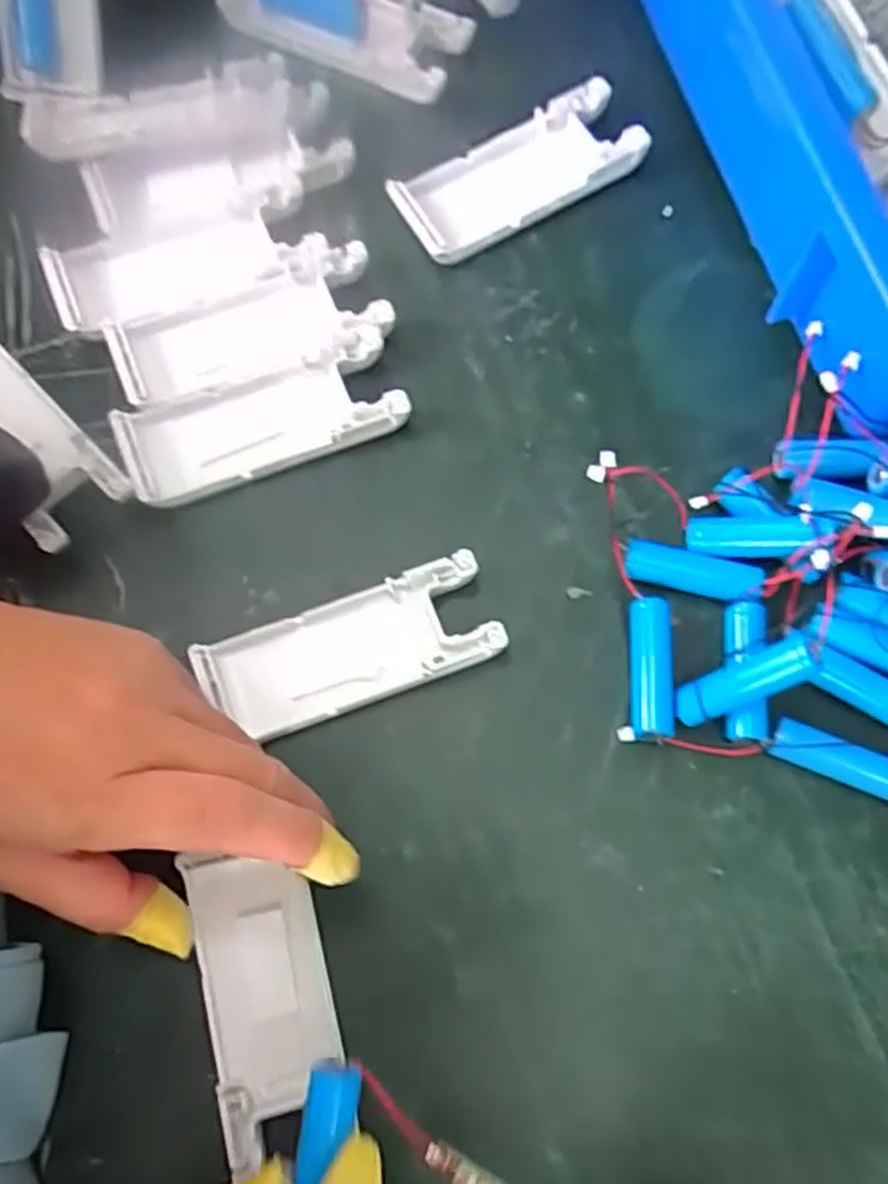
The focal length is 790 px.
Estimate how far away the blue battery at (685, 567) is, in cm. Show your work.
Endpoints: (624, 557), (761, 589)
Actual size ~ 5.2 cm
Size in the image = sqrt((761 - 624)**2 + (589 - 557)**2) = 141 px
Depth = focal length * actual size / size in the image = 790 * 5.2 / 141 = 29.1 cm
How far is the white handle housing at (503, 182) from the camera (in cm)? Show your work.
Endpoints: (418, 241), (642, 126)
Actual size ~ 10.4 cm
Size in the image = sqrt((642 - 418)**2 + (241 - 126)**2) = 252 px
Depth = focal length * actual size / size in the image = 790 * 10.4 / 252 = 32.6 cm
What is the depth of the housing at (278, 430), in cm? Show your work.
Endpoints: (122, 464), (409, 402)
Actual size ~ 11.2 cm
Size in the image = sqrt((409 - 122)**2 + (464 - 402)**2) = 294 px
Depth = focal length * actual size / size in the image = 790 * 11.2 / 294 = 30.1 cm
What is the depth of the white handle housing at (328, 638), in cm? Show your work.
Endpoints: (194, 675), (478, 573)
Actual size ~ 10.9 cm
Size in the image = sqrt((478 - 194)**2 + (675 - 573)**2) = 302 px
Depth = focal length * actual size / size in the image = 790 * 10.9 / 302 = 28.5 cm
